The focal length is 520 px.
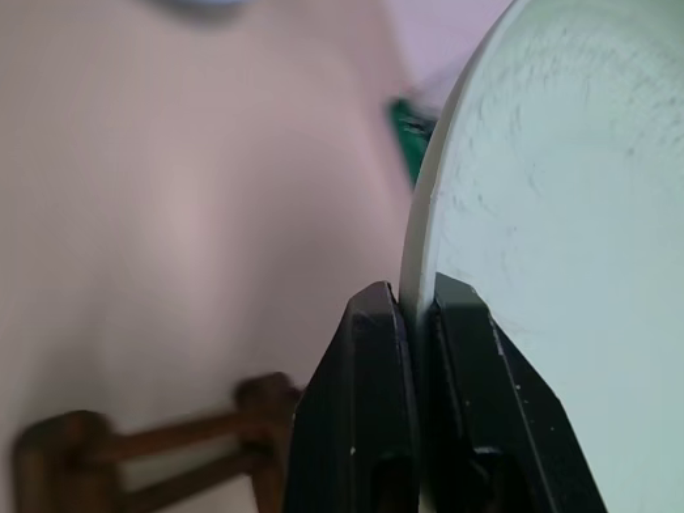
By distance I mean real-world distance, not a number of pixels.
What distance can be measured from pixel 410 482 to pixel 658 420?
127 mm

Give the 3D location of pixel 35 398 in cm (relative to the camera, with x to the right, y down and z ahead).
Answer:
(-10.3, 4.8, 17.3)

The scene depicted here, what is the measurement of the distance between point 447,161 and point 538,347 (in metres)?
0.063

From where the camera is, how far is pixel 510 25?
11.2cm

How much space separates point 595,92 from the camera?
0.145 m

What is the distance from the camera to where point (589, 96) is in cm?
14.4

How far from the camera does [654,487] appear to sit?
14.3cm

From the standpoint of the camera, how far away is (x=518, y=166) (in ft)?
0.420

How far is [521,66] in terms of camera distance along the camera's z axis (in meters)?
0.126

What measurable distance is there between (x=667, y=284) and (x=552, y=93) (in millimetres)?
77

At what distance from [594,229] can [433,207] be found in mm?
83

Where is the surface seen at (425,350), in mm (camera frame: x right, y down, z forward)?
(13, 14, 78)

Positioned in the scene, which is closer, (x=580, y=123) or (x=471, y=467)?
(x=471, y=467)

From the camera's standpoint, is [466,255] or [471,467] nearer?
[471,467]

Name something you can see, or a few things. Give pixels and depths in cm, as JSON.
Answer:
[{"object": "round pale green plate", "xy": [568, 213], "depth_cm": 13.8}]

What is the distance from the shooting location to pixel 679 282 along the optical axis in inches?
6.57

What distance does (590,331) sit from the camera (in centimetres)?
13.7

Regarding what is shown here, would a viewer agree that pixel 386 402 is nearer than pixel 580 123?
Yes
